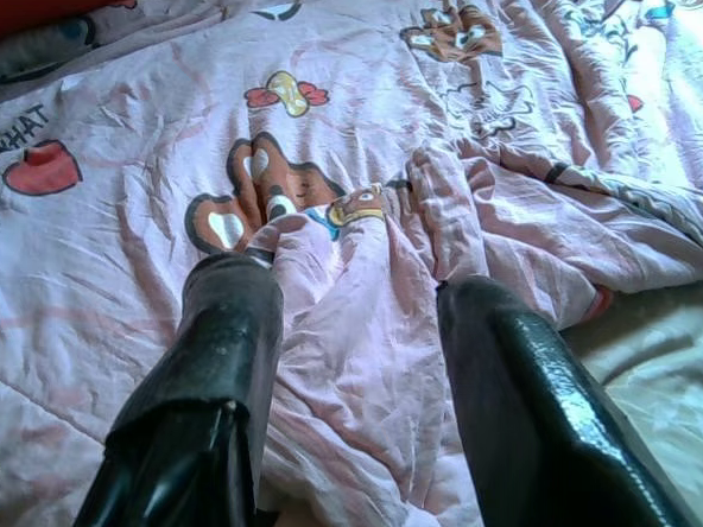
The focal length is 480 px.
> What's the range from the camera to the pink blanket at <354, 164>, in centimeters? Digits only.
51.1
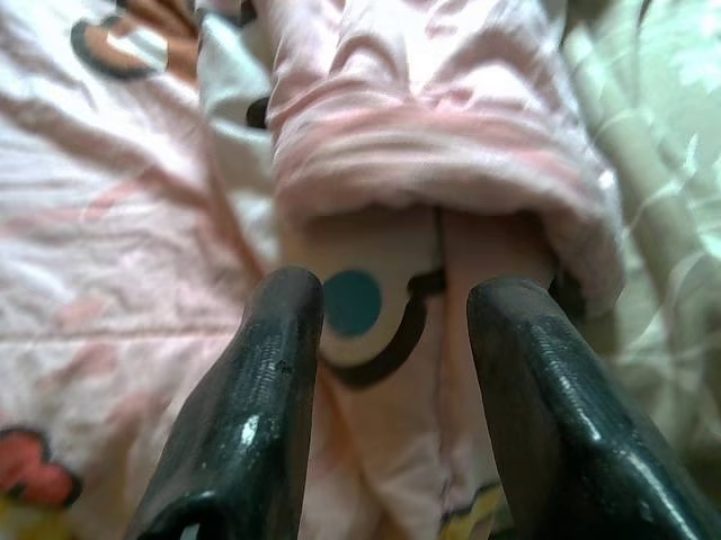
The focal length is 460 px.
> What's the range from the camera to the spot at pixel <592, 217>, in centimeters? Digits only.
15.3
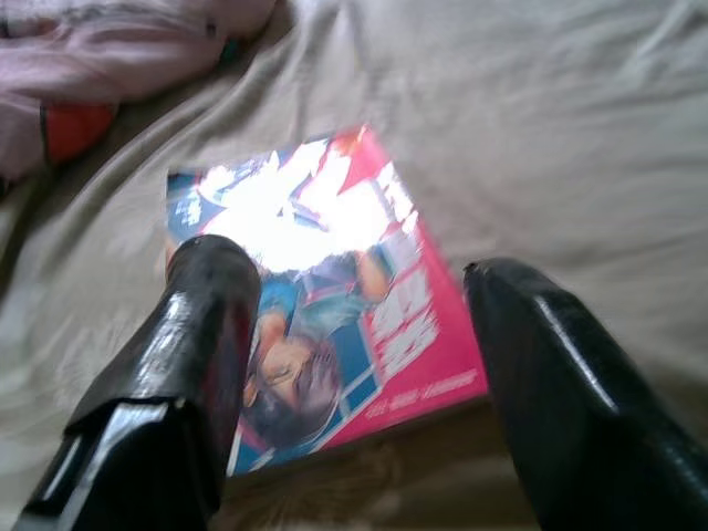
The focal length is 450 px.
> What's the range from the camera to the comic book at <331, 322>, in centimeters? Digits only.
21.9
